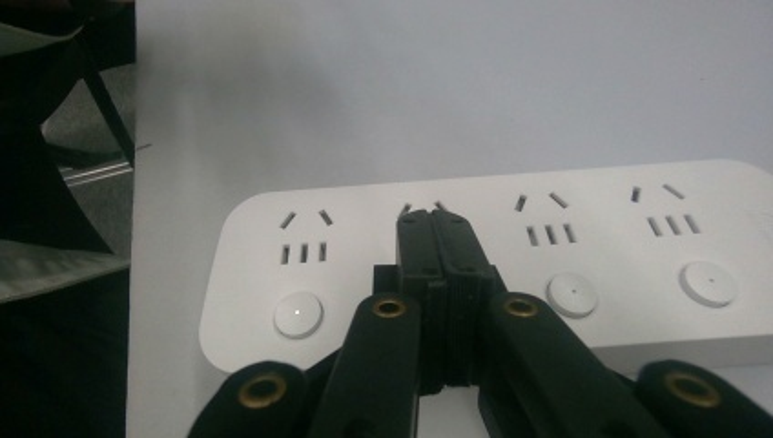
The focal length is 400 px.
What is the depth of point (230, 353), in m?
0.116
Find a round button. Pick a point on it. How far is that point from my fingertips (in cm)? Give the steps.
Where the fingertips would meet: pixel (417, 241), depth ≈ 11.2 cm
Round button: pixel (299, 307), depth ≈ 12.2 cm
Ahead = object depth - fingertip depth = 12.2 - 11.2 = 1.0 cm
Right of the fingertips ≈ -3.5 cm
Down from the fingertips ≈ 2.1 cm
Distance = sqrt(ahead^2 + right^2 + down^2) = sqrt(1.0^2 + (-3.5)^2 + 2.1^2) = 4.2 cm
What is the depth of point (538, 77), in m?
0.237
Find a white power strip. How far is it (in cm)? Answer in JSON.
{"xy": [637, 243], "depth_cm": 13.2}
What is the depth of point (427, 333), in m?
0.073
